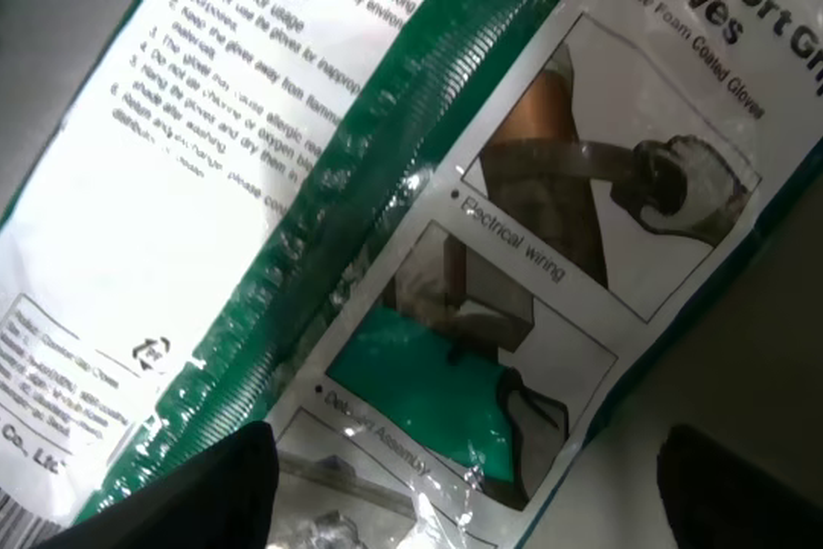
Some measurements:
Teleop check — nudging the hand 4cm forward, would it still be short of the long green package?
1. No 2. Yes
1. No
Quick one: lateral offset from the jaws to the long green package (centimetres)?
1.5cm left
Tell me the horizontal and vertical moves to align the end effector with the white barcode label seen at [5, 523].
1. 9.5cm left, then 2.0cm down 2. 9.5cm right, then 2.0cm down
1. 9.5cm left, then 2.0cm down
What is the distance between the camera and the white barcode label seen at [5, 523]?
1. 10.3cm 2. 17.4cm
1. 10.3cm
